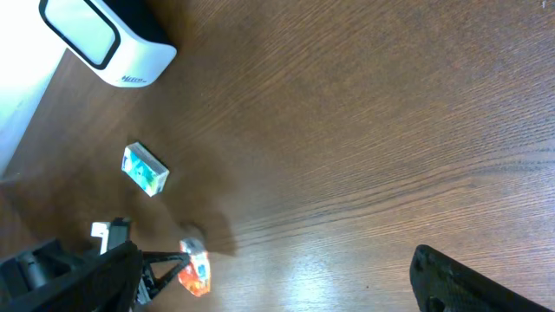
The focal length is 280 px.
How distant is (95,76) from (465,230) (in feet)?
1.787

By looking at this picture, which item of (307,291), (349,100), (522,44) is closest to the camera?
(522,44)

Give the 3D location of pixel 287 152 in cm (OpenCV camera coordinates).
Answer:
(1.4, -0.3, 32.9)

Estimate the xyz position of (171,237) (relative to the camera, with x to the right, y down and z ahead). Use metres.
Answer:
(-0.188, 0.149, 0.509)

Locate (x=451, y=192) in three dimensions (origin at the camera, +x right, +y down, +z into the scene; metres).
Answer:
(0.164, 0.035, 0.259)

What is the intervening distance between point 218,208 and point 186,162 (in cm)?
8.3

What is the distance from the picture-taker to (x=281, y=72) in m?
0.298

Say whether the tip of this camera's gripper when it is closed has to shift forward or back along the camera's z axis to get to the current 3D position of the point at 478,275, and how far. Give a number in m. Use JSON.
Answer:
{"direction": "back", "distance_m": 0.024}

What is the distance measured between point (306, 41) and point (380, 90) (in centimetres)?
8.6

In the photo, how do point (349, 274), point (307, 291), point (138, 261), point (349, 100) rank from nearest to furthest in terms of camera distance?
point (138, 261)
point (349, 100)
point (349, 274)
point (307, 291)

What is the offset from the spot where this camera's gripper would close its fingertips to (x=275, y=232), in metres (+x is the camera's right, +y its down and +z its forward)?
(0.001, 0.071, 0.288)

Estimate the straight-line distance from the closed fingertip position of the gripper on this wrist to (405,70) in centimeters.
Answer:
21.5

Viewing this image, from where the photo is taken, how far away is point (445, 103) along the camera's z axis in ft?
0.778

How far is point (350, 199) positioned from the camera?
31.1 centimetres

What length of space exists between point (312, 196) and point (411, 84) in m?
0.160

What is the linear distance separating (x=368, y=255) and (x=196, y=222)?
0.892 feet

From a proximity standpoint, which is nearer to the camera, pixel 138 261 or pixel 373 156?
pixel 138 261

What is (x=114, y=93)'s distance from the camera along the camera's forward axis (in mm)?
443

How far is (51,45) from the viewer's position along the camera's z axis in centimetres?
44.6

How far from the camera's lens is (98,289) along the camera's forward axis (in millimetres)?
73

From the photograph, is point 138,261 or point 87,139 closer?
point 138,261

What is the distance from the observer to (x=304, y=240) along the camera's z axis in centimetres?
36.3

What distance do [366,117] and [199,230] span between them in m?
0.327

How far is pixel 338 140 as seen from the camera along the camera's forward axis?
294 mm

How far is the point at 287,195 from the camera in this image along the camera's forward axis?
13.80 inches

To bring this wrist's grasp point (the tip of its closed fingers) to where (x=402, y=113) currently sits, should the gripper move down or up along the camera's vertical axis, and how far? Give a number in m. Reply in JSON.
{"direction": "up", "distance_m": 0.073}

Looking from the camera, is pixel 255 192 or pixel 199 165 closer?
pixel 255 192
